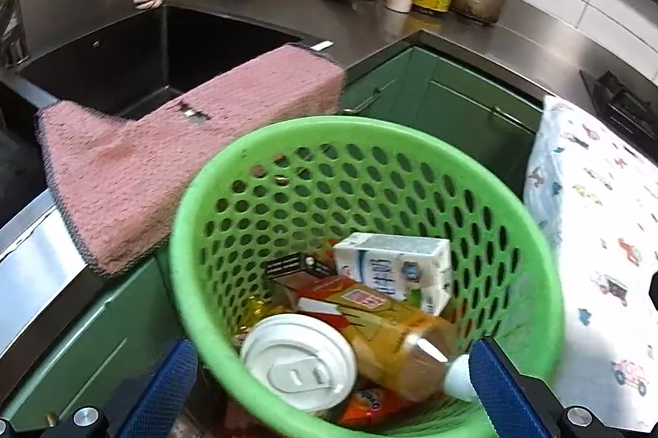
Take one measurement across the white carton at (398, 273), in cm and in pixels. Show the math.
Actual span ≈ 11.4 cm
Edges: (337, 269), (451, 277)
Span in the image = √((451 − 337)² + (277 − 269)²) = 114 px
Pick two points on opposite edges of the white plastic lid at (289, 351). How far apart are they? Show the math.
Actual span ≈ 9.0 cm
Edges: (254, 326), (349, 393)
Span in the image = √((349 − 254)² + (393 − 326)²) = 116 px
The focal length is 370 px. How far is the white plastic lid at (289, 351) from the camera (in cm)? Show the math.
Distance = focal length × actual span / span in the image = 370 × 9.0 / 116 = 28.7 cm
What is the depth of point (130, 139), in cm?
27.0
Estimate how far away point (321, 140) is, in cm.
30.4
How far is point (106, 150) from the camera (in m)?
0.255
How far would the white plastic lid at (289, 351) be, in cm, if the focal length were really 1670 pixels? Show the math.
Distance = focal length × actual span / span in the image = 1670 × 9.0 / 116 = 129.6 cm
